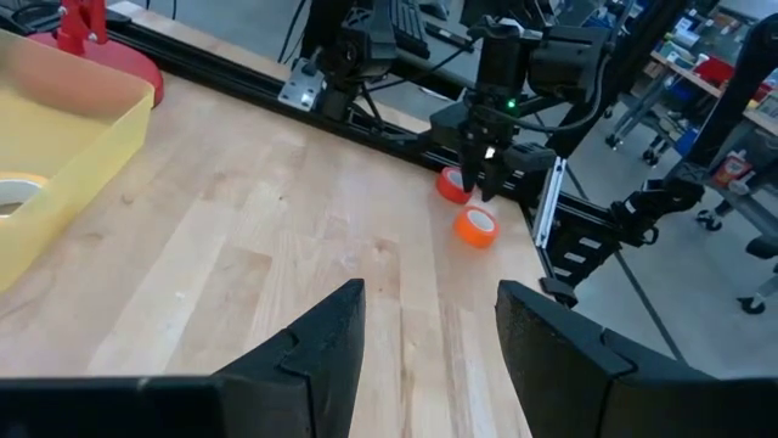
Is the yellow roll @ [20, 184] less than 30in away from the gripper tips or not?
yes
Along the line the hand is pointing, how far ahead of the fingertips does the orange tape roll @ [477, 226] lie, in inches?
16in
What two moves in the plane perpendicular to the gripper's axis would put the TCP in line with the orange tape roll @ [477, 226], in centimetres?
right 11cm and down 13cm
